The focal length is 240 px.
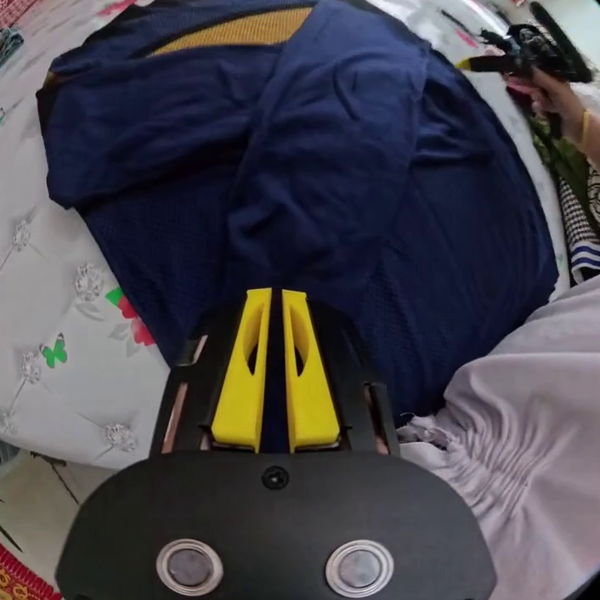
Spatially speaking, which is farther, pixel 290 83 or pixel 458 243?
pixel 458 243

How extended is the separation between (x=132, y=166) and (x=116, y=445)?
0.273 m

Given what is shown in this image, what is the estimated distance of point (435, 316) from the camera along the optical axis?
232mm

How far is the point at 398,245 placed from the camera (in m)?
0.224

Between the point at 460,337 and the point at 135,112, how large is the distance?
42.8 cm

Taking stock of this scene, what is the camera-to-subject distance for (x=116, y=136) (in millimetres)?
154

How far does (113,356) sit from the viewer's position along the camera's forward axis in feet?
0.564

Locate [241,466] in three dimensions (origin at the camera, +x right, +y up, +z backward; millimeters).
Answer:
(-13, -40, -48)

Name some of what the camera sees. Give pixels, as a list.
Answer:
- bed [40,319]

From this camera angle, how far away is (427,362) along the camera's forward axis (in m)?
0.229

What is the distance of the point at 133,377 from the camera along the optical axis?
0.574 ft

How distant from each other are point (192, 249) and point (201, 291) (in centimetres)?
3.6

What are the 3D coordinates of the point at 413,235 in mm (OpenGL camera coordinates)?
(118, 65, -227)

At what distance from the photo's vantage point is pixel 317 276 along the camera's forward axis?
7.95 inches

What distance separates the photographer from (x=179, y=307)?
0.180 meters

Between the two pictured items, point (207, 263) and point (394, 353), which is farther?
point (394, 353)

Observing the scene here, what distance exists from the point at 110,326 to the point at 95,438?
12.8 centimetres

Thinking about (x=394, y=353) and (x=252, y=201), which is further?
(x=394, y=353)
